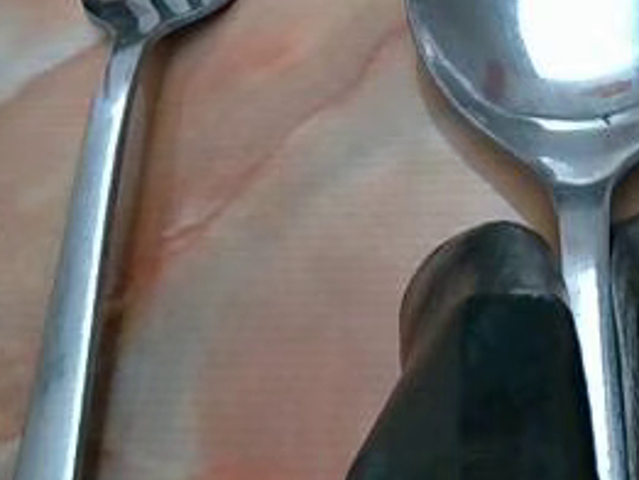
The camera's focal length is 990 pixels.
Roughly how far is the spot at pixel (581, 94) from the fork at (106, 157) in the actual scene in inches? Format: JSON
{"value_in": 2.3}
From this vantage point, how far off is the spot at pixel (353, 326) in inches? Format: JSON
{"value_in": 4.2}
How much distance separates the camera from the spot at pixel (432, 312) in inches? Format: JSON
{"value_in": 3.7}
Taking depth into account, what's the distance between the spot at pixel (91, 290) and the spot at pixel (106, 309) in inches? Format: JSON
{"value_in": 0.2}
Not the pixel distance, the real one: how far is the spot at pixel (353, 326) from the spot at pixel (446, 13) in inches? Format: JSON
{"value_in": 1.8}
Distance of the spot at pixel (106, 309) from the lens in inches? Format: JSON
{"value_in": 4.6}
